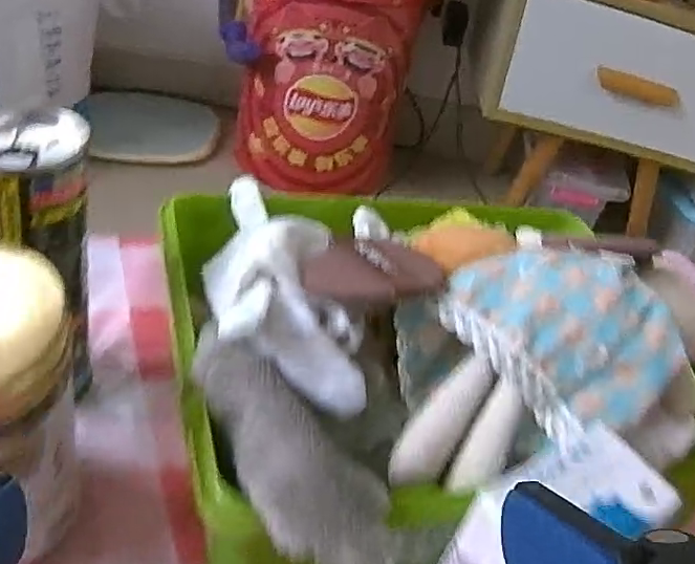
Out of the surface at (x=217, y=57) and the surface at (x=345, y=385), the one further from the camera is the surface at (x=217, y=57).
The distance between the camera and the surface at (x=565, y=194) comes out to 1155 millimeters.
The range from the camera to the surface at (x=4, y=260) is 250 millimeters.
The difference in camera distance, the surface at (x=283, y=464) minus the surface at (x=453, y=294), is -44 millimeters.
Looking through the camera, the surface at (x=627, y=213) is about 1199 millimeters away.
